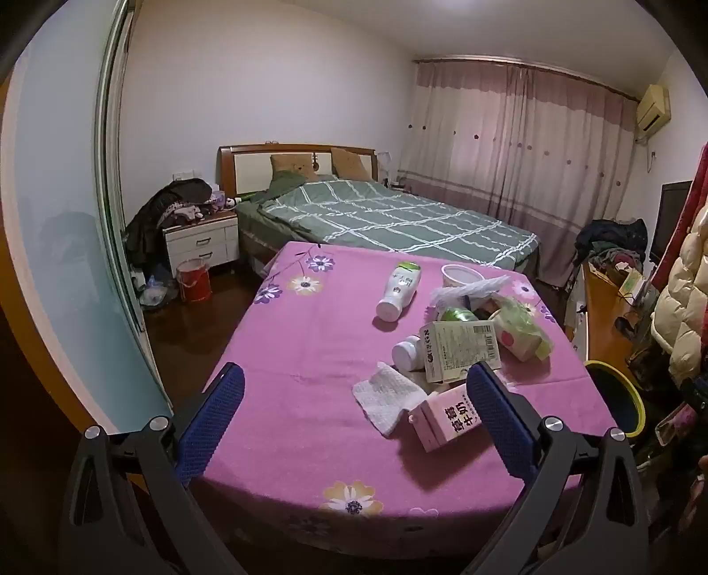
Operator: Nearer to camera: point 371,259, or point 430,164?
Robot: point 371,259
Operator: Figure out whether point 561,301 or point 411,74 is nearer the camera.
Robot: point 561,301
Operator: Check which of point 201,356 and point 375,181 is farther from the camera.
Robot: point 375,181
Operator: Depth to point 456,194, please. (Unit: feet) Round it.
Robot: 10
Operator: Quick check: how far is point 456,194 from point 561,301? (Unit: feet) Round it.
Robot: 6
